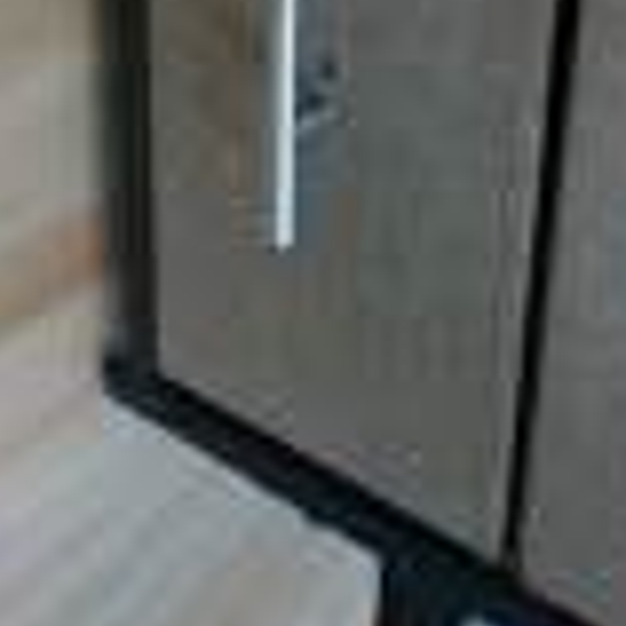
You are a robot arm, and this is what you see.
Looking at the thin silver bar handle @ (289, 27) and point (3, 534), what sits nearer the lens is the thin silver bar handle @ (289, 27).
The distance separating point (582, 186) and the thin silver bar handle @ (289, 27) is roughly 126 mm.
Measured point to point, point (368, 590) and point (3, 582) are 404 mm apart.
